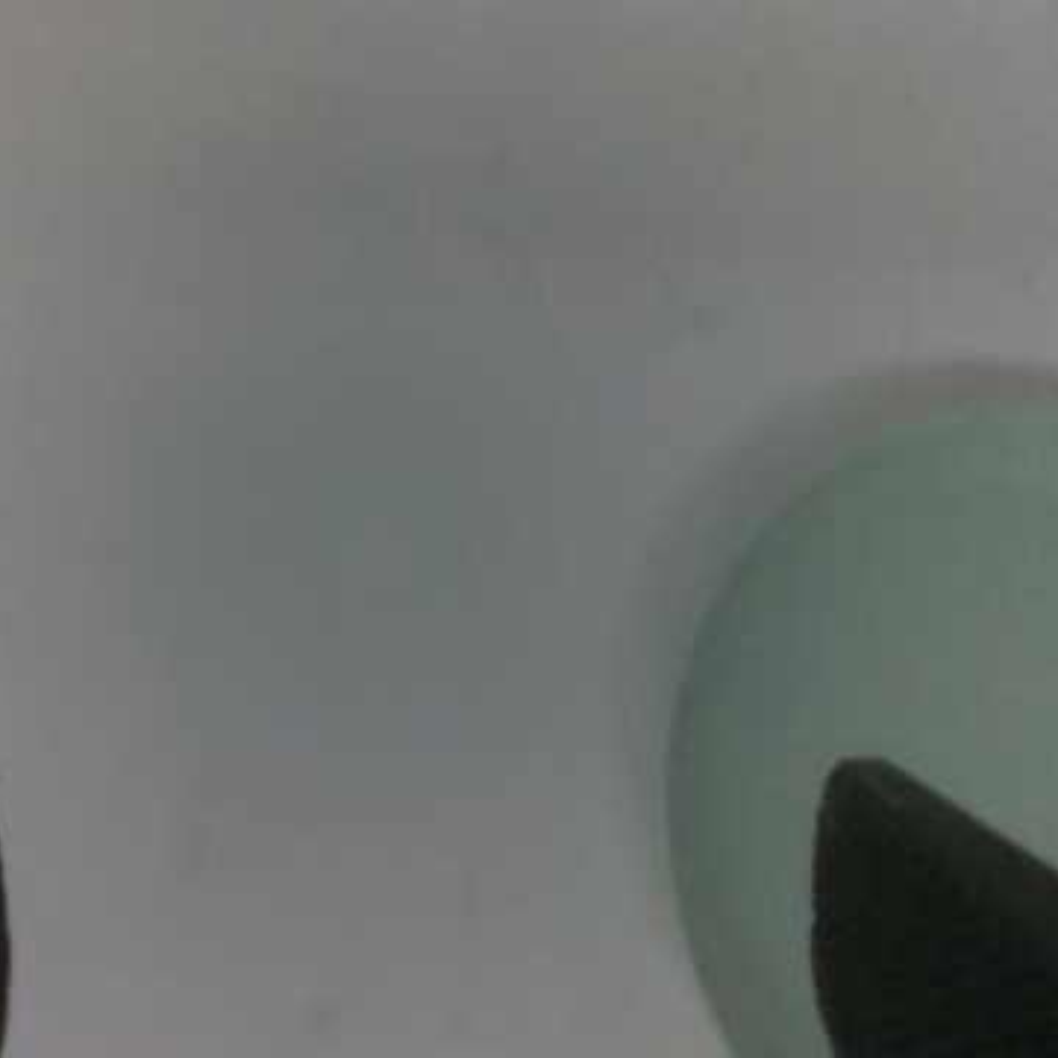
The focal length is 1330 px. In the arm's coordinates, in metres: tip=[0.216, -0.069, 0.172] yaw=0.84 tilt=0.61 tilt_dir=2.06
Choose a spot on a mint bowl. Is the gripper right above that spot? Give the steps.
Mint bowl: pixel (1012, 706)
Going straight down, the gripper lands at: (222, 820)
Gap right in the image: about 0.183 m
Gap up in the image: about 0.018 m
Image right, in the arm's axes = (cos(yaw), sin(yaw)) = (cos(0.84), sin(0.84)) = (0.667, 0.745)
Image up, in the arm's axes = (-sin(yaw), cos(yaw)) = (-0.745, 0.667)
Move = gap right * image right + gap up * image up = 0.183 * (0.667, 0.745) + 0.018 * (-0.745, 0.667) = (0.109, 0.148) m
Target = tip + move = (0.216, -0.069) + (0.109, 0.148) = (0.325, 0.079) m
Distance to move = sqrt(0.109^2 + 0.148^2) = 0.184 m
Lined up (within 0.02 m)? 0.184 >= 0.02, so no
